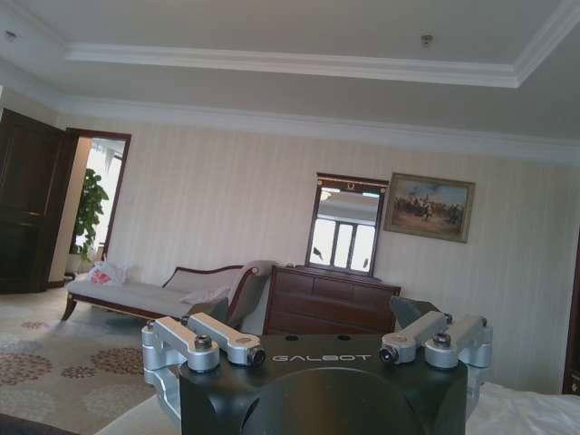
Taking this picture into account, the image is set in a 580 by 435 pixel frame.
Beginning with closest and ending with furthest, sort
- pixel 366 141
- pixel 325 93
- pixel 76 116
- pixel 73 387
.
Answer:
pixel 73 387 → pixel 325 93 → pixel 366 141 → pixel 76 116

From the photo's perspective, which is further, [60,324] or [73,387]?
[60,324]

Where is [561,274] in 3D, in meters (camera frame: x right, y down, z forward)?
(2.499, 0.486, 3.274)

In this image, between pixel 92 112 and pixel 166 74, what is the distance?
1.625 m

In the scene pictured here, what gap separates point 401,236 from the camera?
3.583m

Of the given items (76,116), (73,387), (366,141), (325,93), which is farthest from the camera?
(76,116)

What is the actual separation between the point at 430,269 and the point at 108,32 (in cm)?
359.9

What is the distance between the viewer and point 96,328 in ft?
10.913

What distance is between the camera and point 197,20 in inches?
103.02

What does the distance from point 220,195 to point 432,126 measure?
2.327m

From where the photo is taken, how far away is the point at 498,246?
11.159 feet

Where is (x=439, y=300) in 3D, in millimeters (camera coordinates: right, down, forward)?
(1425, 760, 3430)

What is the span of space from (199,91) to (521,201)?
3.345 metres

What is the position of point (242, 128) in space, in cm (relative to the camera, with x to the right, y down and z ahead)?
(-54.8, -104.8, 400.5)

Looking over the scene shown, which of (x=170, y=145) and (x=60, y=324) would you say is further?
(x=170, y=145)

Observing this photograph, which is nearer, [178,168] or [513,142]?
[513,142]

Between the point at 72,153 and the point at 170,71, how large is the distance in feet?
6.765

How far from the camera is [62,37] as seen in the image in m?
3.195

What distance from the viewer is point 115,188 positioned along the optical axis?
4.439 meters

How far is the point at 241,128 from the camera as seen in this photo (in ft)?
13.146

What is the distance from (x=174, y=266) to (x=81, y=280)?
91.7 centimetres

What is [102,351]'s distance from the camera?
9.238ft

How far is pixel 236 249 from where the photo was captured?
3875 millimetres
